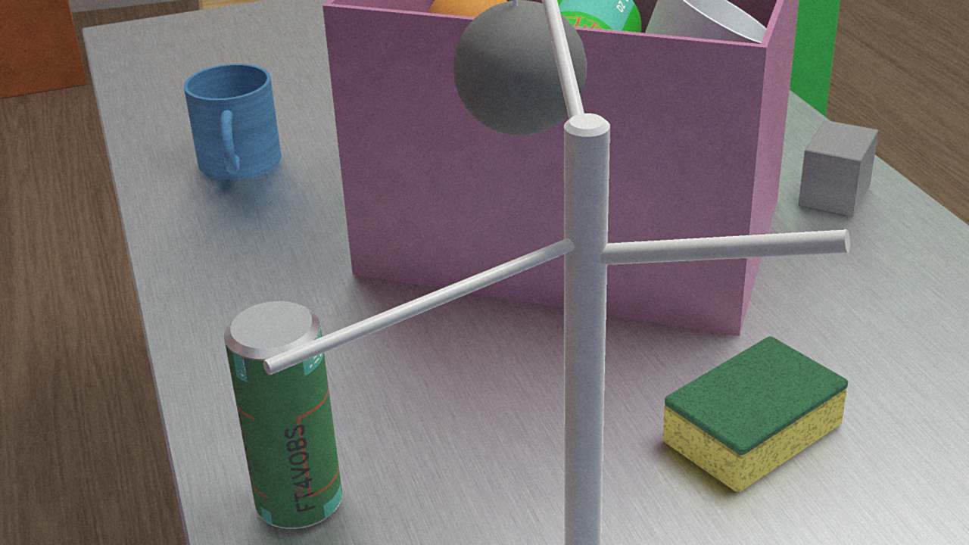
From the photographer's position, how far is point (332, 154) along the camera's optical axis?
1150 mm

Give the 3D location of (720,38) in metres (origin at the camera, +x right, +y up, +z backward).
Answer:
(0.159, 0.158, -0.851)

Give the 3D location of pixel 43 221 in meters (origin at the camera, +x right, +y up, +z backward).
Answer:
(-0.820, 0.095, -2.343)

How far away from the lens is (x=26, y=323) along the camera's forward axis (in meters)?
2.066

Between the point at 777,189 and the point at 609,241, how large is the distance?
0.220 meters

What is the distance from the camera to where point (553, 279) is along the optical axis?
0.922m

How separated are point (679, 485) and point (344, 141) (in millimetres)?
348

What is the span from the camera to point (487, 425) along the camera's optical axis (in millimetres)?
824

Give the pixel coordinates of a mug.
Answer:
(233, 123)

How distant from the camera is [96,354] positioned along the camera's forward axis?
1.987 m

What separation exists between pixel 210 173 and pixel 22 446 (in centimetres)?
87.4

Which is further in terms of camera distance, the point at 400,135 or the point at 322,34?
the point at 322,34

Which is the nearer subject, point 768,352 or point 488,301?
point 768,352

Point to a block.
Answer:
(837, 168)

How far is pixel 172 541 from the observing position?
163.8 cm

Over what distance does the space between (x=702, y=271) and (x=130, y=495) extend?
1093 millimetres

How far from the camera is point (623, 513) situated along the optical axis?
752mm

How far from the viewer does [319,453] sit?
72.5cm

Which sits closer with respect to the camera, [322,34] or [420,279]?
[420,279]
